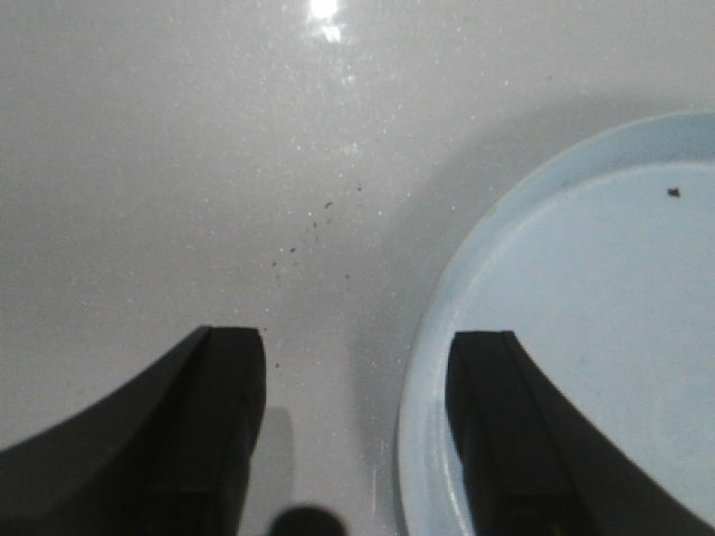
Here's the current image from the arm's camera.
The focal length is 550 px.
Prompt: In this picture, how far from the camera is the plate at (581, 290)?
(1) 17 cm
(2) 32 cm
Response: (1) 17 cm

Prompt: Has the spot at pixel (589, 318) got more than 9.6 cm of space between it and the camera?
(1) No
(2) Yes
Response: (2) Yes

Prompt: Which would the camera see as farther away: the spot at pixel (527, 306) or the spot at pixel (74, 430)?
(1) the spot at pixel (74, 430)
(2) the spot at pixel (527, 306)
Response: (2) the spot at pixel (527, 306)

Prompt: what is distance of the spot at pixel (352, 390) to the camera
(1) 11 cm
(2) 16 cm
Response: (2) 16 cm

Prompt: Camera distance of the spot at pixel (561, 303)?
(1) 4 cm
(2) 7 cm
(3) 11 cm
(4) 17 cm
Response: (4) 17 cm

